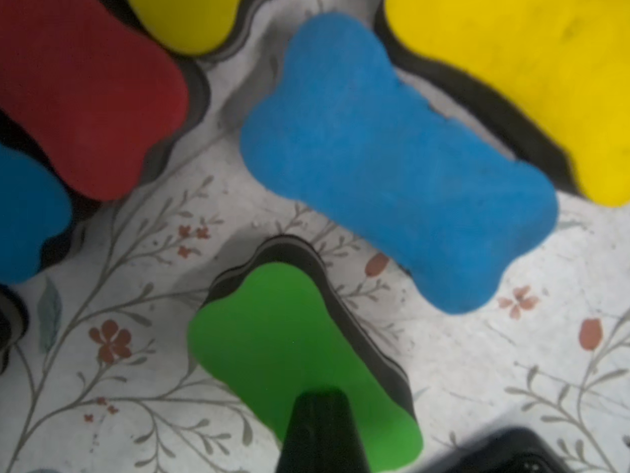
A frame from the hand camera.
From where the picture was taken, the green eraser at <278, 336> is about 8.7 cm away.
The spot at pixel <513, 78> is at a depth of 6.5 cm.
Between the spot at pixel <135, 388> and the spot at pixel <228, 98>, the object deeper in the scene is the spot at pixel <135, 388>.
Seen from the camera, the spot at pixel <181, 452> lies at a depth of 13.0 cm.
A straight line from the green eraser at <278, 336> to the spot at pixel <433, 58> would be 6.9 cm long.
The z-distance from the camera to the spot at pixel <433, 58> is 6.6 cm.
